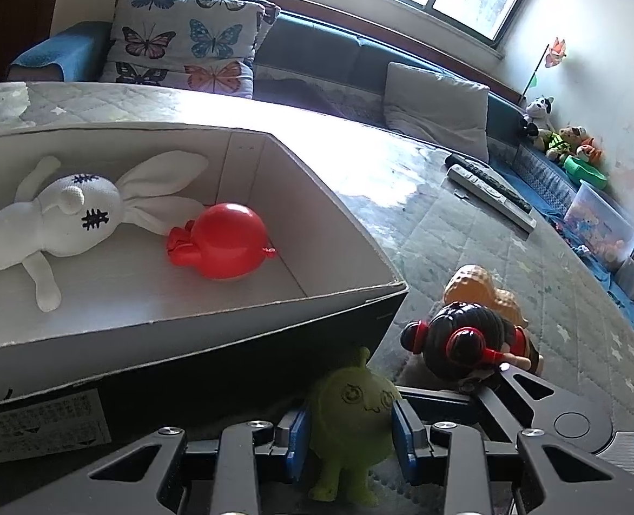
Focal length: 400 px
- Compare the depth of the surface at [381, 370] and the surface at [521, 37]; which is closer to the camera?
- the surface at [381, 370]
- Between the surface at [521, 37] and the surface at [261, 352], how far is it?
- 3.233 metres
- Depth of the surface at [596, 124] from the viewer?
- 1.860 metres
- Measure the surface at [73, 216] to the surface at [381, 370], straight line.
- 0.211 metres
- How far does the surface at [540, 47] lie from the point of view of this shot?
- 2.252 metres
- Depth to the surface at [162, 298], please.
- 0.223 metres
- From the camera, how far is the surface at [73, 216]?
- 0.202 metres
